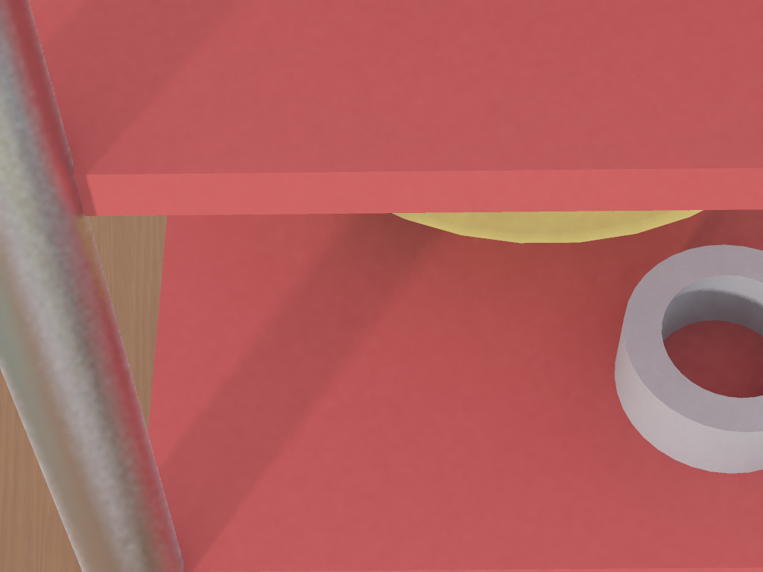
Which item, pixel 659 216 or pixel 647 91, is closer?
pixel 647 91

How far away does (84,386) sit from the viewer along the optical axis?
269 mm

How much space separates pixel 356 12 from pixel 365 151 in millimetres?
27

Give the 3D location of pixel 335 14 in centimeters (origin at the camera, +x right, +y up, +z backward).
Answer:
(-0.7, 4.2, -25.3)

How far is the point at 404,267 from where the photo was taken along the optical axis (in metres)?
0.396

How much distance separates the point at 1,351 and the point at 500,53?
92 mm

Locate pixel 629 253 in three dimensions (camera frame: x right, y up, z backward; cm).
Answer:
(6.0, 0.8, -39.7)

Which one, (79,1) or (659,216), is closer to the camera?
(79,1)

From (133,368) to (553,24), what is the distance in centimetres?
49.2

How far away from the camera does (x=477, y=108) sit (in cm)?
24.2

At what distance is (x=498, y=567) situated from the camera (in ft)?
1.154

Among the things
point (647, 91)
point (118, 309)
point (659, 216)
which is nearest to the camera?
point (647, 91)

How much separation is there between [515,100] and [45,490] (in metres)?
0.485

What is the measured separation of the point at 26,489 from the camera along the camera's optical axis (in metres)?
0.686

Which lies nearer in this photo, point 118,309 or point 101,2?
point 101,2

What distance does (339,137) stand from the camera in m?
0.239

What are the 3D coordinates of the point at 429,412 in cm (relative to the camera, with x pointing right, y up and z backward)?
(1.1, -2.9, -37.3)

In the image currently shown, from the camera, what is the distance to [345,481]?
36.4cm

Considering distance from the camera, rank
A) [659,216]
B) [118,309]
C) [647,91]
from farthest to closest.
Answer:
[118,309], [659,216], [647,91]

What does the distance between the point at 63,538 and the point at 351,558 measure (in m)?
0.346

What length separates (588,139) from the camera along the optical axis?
238 millimetres

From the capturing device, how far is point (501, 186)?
239 mm
